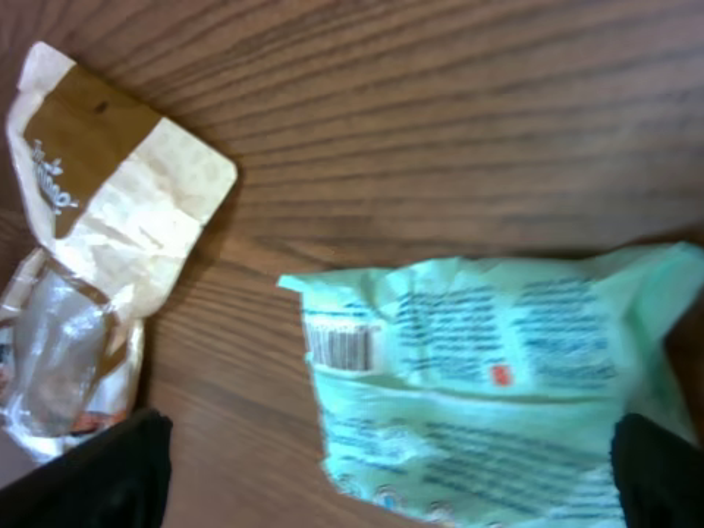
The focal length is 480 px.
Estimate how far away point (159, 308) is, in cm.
24.0
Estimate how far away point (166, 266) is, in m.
0.20
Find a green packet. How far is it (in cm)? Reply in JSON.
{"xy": [484, 358], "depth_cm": 12.1}
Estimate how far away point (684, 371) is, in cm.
12.0
